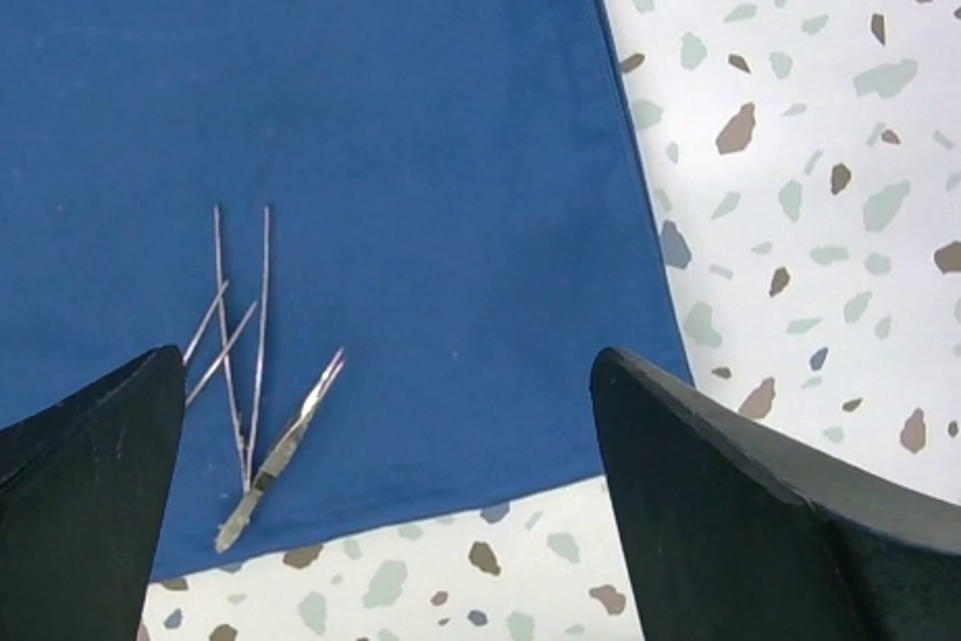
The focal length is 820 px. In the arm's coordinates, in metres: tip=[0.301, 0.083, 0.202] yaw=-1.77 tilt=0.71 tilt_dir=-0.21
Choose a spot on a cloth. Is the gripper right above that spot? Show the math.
Cloth: at (42, 13)
Where the gripper would land: (387, 241)
Gap right in the image ≈ -0.131 m
Gap up in the image ≈ 0.088 m
Image right, in the arm's axes = (cos(yaw), sin(yaw)) = (cos(-1.77), sin(-1.77)) = (-0.198, -0.980)
Image up, in the arm's axes = (-sin(yaw), cos(yaw)) = (0.980, -0.198)
Move = gap right × image right + gap up × image up = -0.131 × (-0.198, -0.980) + 0.088 × (0.980, -0.198) = (0.112, 0.111) m
Goal = tip + move = (0.301, 0.083) + (0.112, 0.111) = (0.413, 0.194) m
Length of the move = √(0.112² + 0.111²) = 0.158 m
Lined up (within 0.02 m)? 0.158 ≥ 0.02, so no
